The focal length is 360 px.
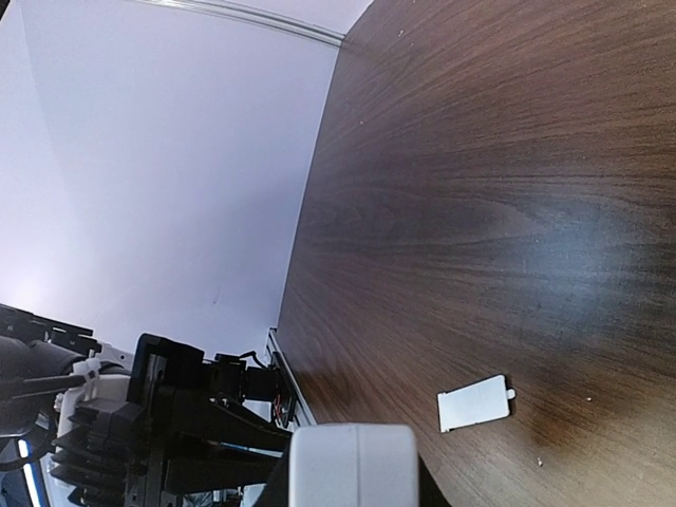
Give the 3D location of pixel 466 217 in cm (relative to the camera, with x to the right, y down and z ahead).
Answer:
(8.6, -2.4, 24.0)

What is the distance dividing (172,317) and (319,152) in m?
0.488

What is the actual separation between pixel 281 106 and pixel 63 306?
0.700 meters

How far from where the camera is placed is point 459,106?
267 mm

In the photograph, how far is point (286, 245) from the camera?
31.71 inches

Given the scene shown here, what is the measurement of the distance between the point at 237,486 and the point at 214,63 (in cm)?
82.6

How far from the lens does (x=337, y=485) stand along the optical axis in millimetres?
61

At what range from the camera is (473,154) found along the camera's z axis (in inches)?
9.57

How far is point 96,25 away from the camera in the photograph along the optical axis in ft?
1.984

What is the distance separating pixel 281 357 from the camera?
2.224 feet

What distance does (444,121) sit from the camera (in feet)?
0.940

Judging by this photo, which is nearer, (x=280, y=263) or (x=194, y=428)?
(x=194, y=428)

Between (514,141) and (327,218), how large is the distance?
1.222ft

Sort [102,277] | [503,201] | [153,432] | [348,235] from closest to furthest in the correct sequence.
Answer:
[153,432] < [503,201] < [348,235] < [102,277]

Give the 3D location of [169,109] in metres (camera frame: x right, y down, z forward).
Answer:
(-0.388, -0.318, 0.694)

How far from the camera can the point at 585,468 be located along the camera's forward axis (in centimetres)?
11.4

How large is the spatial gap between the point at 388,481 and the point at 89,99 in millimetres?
911

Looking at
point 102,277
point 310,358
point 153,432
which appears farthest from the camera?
point 102,277

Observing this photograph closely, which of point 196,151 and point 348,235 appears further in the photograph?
point 196,151

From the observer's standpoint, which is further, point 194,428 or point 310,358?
point 310,358

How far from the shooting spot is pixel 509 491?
0.147 metres

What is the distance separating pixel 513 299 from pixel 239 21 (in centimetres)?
85.9

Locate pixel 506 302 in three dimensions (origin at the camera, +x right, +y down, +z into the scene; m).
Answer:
(0.094, 0.029, 0.190)
